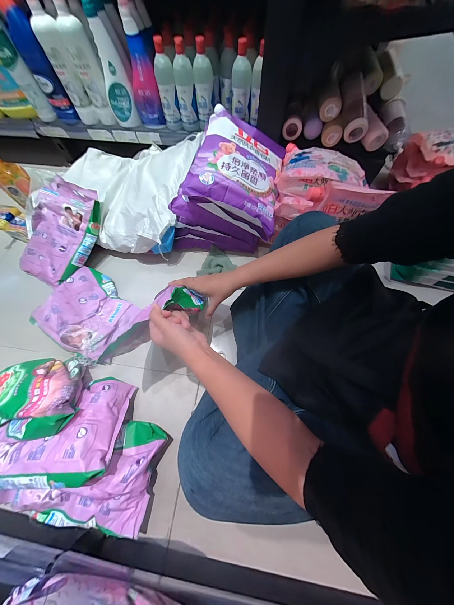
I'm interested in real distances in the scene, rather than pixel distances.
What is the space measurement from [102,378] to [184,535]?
0.40 metres

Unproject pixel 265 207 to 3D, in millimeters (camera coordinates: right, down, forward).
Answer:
(112, -271, 574)

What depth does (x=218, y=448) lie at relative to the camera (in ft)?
0.90

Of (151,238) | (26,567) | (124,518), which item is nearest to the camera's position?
(26,567)

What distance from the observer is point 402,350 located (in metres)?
0.34

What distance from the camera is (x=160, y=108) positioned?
713 millimetres

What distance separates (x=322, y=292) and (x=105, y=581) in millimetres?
552

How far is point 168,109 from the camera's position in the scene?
70.4 cm

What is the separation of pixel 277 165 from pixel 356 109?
0.964 feet

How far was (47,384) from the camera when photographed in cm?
46.1

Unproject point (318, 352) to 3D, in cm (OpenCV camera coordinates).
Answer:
(18.6, 10.3, 40.9)

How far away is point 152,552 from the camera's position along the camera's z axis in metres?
0.38

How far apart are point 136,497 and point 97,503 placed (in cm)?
7.6

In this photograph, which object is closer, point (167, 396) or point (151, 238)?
point (167, 396)

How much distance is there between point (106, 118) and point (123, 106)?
0.10 metres

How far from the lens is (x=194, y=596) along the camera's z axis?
28.8 cm

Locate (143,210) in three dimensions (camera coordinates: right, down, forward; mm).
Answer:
(-254, -282, 612)

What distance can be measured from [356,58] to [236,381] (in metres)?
1.10

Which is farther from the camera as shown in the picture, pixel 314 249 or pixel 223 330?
pixel 223 330

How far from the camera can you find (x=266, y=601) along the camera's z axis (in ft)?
0.98

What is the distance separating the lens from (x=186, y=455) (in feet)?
0.93

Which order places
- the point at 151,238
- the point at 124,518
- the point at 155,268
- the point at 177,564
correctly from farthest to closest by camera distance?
the point at 155,268
the point at 151,238
the point at 124,518
the point at 177,564

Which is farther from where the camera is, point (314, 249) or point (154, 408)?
point (154, 408)
